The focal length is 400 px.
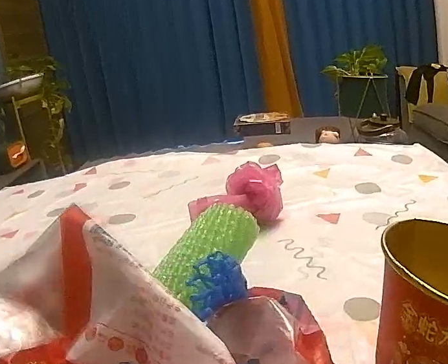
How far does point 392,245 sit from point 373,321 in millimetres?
79

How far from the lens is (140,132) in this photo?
3364mm

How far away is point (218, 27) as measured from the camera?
3071mm

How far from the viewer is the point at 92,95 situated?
327.4 centimetres

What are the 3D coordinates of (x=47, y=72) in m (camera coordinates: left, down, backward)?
(1.064, -0.736, -2.281)

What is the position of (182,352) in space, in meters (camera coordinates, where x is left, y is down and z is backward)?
(0.012, 0.052, -0.114)

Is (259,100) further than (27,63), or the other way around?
(259,100)

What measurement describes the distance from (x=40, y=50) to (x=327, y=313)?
133.19 inches

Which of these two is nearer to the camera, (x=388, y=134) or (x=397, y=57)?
(x=388, y=134)

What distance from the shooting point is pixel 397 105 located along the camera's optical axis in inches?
109.30

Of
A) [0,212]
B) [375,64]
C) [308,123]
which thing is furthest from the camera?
[308,123]

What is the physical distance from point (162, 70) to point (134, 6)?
1.985 ft

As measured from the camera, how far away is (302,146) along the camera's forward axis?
0.63 meters

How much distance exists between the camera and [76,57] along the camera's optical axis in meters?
3.17

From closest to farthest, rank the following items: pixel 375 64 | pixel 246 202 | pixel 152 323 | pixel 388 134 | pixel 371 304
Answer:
pixel 152 323 → pixel 371 304 → pixel 246 202 → pixel 388 134 → pixel 375 64

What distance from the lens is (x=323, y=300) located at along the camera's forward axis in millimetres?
265

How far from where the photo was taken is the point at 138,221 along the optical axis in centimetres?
43.6

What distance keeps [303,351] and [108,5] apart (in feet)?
11.24

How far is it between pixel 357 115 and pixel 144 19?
7.666ft

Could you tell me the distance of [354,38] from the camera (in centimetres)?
303.1

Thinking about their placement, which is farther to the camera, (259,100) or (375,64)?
(259,100)

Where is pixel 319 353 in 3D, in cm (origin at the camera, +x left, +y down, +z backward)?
(-3.8, 6.4, -14.1)

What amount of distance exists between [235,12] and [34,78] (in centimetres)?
164.6
